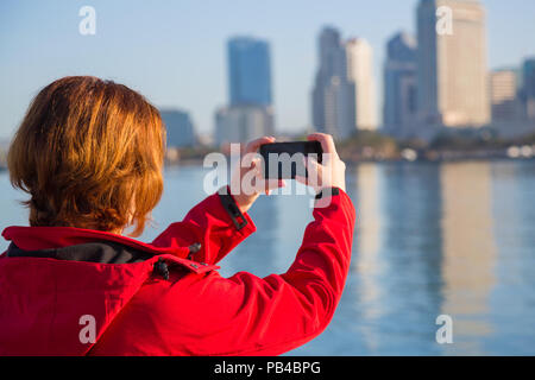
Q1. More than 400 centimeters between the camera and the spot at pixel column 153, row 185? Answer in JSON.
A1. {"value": false}

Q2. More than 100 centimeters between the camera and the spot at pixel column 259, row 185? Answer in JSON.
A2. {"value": true}

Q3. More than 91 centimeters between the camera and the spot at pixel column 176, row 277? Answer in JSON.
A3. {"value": true}

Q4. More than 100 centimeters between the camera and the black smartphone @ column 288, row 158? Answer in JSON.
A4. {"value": true}

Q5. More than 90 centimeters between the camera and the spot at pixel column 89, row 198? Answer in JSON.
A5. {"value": true}

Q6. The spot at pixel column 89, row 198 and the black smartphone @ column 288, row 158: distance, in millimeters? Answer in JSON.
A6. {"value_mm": 395}

